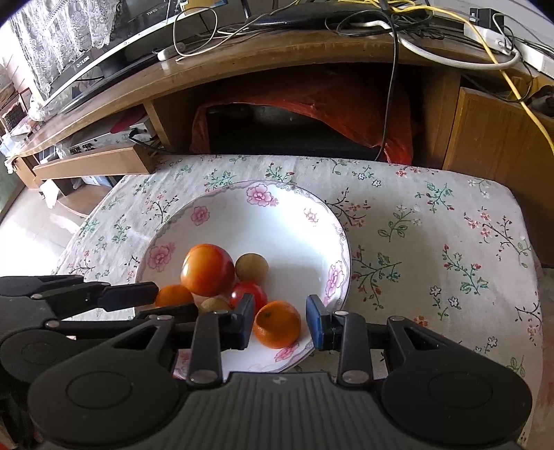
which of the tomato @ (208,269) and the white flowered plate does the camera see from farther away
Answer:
white flowered plate
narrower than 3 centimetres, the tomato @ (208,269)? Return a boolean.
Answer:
false
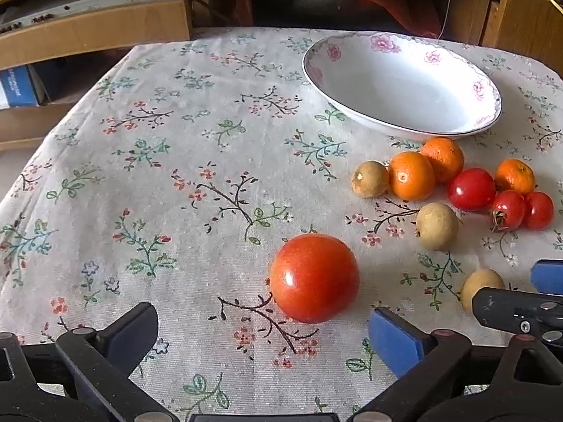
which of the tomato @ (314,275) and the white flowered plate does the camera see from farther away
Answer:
white flowered plate
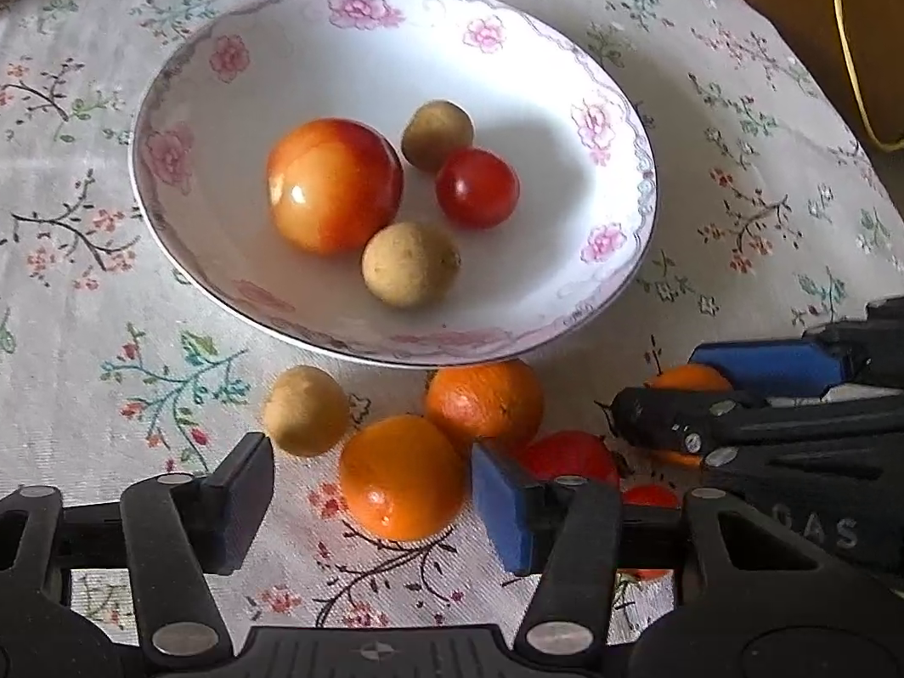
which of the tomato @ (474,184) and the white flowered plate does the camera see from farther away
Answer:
white flowered plate
